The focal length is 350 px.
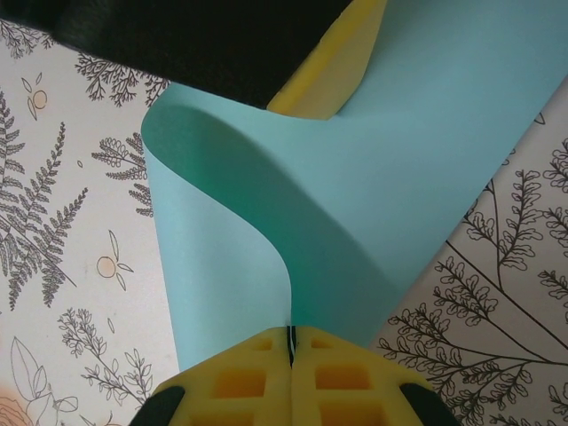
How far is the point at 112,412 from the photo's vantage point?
4.99 inches

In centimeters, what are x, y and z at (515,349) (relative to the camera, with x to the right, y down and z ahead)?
(6.1, 3.7, 9.2)

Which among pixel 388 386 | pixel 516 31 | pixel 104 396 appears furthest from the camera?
pixel 104 396

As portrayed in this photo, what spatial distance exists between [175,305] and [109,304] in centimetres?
3.3

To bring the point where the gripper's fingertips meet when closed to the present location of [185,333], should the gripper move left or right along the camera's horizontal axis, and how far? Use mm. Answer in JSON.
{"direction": "left", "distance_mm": 34}

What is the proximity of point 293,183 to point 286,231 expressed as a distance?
0.049ft

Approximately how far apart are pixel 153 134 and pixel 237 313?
63 millimetres

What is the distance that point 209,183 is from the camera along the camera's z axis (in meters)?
0.11

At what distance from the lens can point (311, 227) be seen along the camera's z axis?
0.11 metres

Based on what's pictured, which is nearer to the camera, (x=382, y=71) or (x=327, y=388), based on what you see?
(x=327, y=388)

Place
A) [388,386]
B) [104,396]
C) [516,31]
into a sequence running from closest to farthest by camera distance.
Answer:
[388,386]
[516,31]
[104,396]

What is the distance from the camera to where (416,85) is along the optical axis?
0.10 metres

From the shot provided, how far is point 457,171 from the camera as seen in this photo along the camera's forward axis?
0.09m

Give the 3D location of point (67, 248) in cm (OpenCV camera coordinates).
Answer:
(-8.5, 1.4, 13.3)

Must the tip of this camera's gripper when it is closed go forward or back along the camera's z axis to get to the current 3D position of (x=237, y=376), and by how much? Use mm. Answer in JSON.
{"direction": "back", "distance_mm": 23}

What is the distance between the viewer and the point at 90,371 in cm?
13.0

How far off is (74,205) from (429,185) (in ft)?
0.42

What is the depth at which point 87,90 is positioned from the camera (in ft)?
0.43

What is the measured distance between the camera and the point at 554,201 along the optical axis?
9.0 cm

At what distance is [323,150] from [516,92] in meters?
0.05

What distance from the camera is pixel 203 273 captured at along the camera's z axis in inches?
4.16

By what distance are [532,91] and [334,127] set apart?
5.2 cm

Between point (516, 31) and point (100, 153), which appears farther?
point (100, 153)

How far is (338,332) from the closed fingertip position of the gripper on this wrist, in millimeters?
18

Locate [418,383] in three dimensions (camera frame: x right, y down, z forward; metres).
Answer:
(0.024, 0.031, 0.063)

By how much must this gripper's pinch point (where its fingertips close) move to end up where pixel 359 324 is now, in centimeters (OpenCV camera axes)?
(2.0, -0.3, 0.9)
